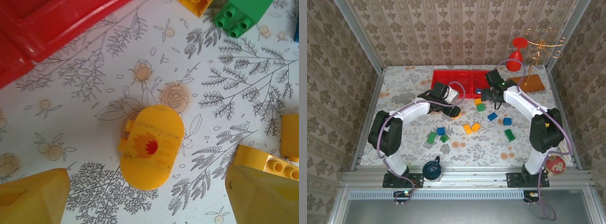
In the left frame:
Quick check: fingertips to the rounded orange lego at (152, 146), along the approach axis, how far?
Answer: 4.3 cm
